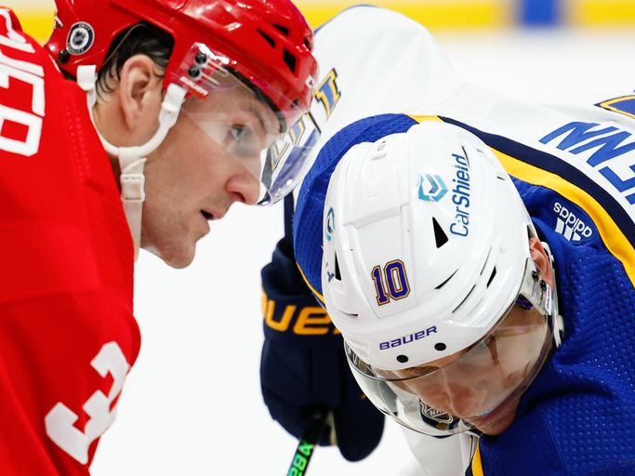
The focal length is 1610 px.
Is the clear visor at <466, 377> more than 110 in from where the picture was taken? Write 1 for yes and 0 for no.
0
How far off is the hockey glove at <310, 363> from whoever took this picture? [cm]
192.8 cm
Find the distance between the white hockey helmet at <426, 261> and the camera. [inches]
56.9 in
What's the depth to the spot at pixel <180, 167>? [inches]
63.4 in
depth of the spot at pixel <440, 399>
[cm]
151.8 cm
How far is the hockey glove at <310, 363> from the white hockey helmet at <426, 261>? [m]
0.512 m
